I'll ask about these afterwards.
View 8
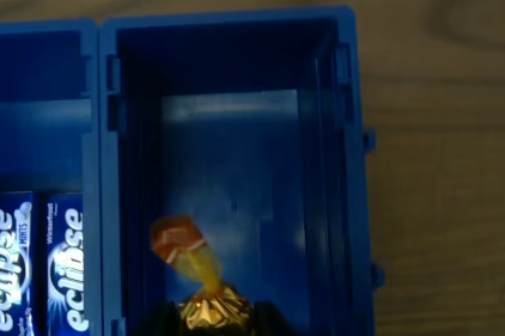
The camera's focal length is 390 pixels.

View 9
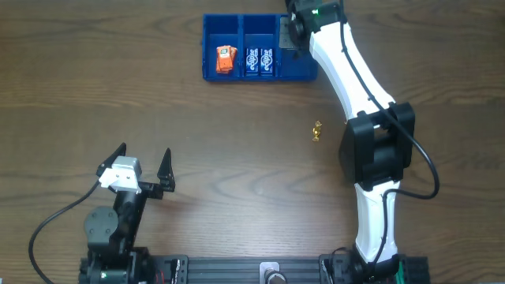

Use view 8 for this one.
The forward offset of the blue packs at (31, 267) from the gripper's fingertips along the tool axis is 77 mm.
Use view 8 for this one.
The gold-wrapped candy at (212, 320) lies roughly 19 mm from the fingertips.
